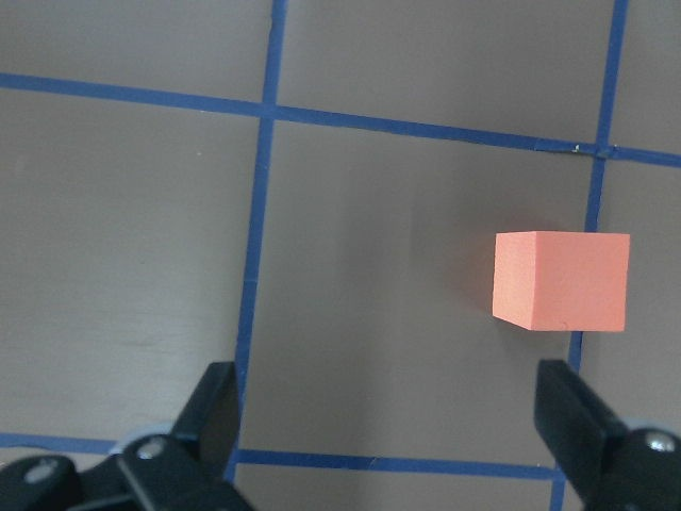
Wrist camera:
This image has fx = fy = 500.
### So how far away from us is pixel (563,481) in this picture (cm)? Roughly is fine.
37

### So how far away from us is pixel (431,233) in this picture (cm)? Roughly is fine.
35

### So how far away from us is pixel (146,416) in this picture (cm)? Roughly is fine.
34

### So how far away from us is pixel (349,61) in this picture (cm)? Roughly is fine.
34

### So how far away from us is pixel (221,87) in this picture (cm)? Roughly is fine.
34

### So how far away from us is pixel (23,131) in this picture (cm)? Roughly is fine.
33

